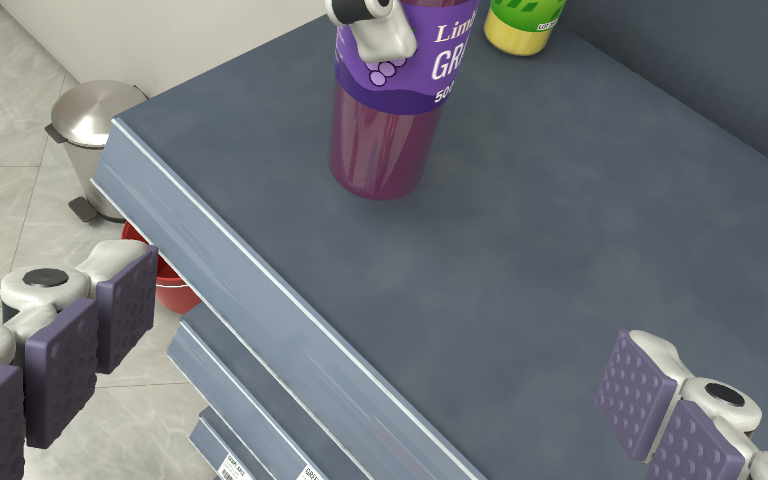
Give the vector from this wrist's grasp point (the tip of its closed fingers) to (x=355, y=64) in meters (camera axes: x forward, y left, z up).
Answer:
(0.122, 0.014, 0.104)

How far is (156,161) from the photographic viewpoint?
1.323 ft

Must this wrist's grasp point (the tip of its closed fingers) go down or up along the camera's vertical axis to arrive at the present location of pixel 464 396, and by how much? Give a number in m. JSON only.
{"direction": "down", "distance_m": 0.071}

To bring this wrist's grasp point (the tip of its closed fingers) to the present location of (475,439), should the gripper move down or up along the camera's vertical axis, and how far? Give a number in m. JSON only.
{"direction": "down", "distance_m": 0.093}

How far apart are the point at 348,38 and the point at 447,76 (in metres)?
0.050

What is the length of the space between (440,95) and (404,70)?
0.096 feet

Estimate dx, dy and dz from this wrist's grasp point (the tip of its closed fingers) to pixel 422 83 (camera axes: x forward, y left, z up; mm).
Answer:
(121, -17, 95)

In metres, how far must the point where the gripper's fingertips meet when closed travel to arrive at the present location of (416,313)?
0.226

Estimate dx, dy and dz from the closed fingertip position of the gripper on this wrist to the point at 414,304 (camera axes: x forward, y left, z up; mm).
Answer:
(227, -19, -20)

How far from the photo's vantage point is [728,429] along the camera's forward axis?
0.111 metres

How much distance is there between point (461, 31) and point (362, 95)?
56 millimetres

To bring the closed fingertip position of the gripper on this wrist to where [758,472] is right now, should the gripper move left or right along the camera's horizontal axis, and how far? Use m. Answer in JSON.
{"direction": "right", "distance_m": 0.065}

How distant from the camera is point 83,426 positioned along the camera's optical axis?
1457 mm

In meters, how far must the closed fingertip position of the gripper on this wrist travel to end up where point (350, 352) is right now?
0.203

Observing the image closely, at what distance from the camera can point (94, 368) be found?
114 millimetres

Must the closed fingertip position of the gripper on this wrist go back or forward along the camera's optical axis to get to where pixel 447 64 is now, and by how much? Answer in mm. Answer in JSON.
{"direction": "forward", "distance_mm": 118}

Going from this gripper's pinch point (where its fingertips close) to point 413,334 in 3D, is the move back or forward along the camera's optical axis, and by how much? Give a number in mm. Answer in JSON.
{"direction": "forward", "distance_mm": 215}

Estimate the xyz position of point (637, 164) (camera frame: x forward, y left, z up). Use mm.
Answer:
(479, -210, 63)

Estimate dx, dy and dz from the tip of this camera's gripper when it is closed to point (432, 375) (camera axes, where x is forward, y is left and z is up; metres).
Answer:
(0.202, -0.029, -0.060)

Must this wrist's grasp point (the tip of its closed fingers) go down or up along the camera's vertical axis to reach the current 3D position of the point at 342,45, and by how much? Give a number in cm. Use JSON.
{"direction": "up", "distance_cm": 11.3}
